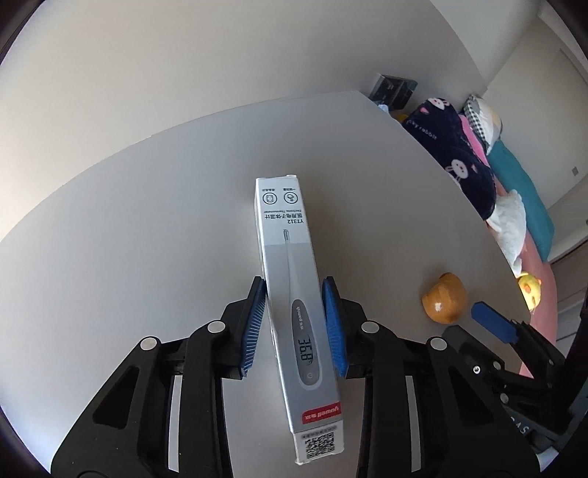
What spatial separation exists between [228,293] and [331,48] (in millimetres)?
275

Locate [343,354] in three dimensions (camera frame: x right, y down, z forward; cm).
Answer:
(1.7, 4.2, 7.0)

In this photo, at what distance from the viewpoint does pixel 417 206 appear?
208 mm

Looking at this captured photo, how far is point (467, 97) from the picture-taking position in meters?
1.00

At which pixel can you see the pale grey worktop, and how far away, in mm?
(146, 228), 125 mm

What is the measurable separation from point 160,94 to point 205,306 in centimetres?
16.4

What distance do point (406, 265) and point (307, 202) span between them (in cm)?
9.5

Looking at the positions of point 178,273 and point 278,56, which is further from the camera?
point 278,56

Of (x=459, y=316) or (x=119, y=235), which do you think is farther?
(x=459, y=316)

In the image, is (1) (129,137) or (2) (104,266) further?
(1) (129,137)

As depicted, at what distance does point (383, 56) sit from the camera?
0.26 meters

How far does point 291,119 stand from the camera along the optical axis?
214 mm

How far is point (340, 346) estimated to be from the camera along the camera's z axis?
73mm

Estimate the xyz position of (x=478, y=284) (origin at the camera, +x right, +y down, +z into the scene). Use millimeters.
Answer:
(206, 56, 189)

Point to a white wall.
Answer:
(183, 66)

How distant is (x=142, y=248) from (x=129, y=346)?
0.201ft

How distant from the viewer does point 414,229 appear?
191 millimetres

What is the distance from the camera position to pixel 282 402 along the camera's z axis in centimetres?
10.2

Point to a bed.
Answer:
(543, 294)

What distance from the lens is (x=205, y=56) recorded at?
0.427 ft
